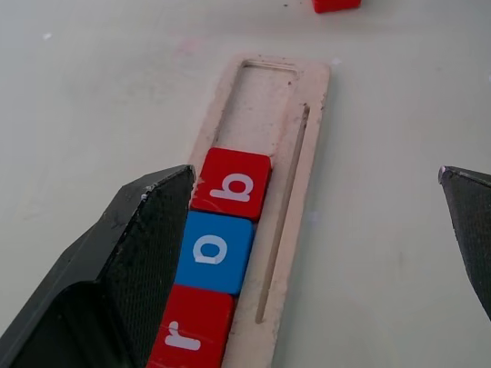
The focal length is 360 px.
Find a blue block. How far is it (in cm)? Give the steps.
Location: (215, 249)
Edge pixels: (208, 289), (222, 216)
Apparent size = sqrt((222 - 208)**2 + (289 - 216)**2) = 74 px
Real size ~ 3.0 cm
Distance from the camera = focal length * real size / apparent size = 360 * 3.0 / 74 = 14.6 cm
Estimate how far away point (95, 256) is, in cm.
6.1
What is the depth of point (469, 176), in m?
0.087
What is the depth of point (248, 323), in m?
0.140
